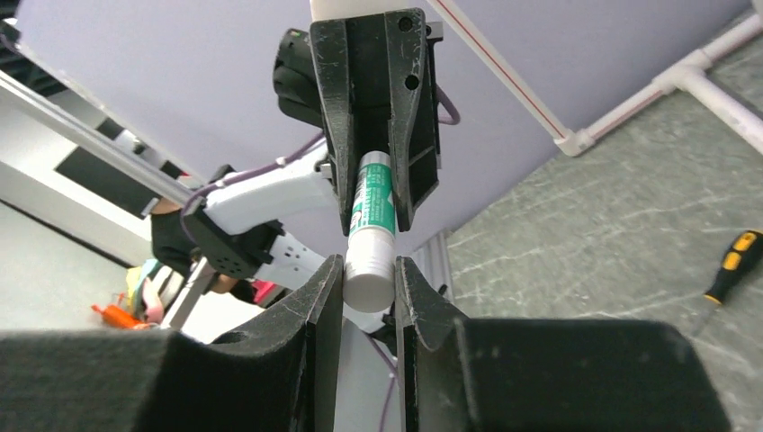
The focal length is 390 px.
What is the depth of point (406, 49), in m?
0.208
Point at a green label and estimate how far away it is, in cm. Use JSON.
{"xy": [372, 207], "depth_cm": 16.6}
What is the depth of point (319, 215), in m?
0.864
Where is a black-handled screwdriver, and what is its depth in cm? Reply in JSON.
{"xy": [742, 256], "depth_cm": 38.9}
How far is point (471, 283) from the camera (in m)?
0.714
